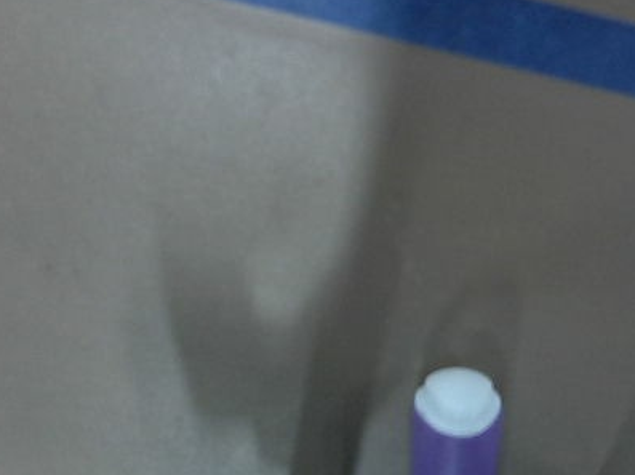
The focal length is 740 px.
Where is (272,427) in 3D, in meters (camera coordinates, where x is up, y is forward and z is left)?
(-0.036, 0.140, 0.008)

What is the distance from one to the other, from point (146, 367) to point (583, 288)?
0.08 m

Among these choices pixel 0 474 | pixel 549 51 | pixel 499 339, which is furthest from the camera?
pixel 0 474

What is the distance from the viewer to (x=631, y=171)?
0.12 meters

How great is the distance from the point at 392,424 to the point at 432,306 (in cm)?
2.7

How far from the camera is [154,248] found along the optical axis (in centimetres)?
12.7

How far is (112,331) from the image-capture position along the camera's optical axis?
0.13 metres

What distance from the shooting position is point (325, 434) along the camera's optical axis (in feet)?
0.46

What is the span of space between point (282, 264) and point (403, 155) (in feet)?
0.09

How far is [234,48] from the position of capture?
0.11 m

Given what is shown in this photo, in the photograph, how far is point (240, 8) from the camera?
110 millimetres

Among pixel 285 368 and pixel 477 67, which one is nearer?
pixel 477 67

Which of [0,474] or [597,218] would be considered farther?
[0,474]

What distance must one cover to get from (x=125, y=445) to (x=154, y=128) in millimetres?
63

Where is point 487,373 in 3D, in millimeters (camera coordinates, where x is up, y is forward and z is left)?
(-25, 132, -31)

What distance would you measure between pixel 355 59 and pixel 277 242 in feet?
0.11

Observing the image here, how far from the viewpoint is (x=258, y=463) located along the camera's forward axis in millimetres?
144

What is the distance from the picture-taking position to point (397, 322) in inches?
5.08

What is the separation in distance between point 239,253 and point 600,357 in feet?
0.22

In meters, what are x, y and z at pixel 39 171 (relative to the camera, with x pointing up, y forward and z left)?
(0.010, 0.123, 0.044)

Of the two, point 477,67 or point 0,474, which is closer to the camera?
point 477,67

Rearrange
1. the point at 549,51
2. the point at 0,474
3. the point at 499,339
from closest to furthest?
the point at 549,51 < the point at 499,339 < the point at 0,474

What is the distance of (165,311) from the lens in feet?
0.43
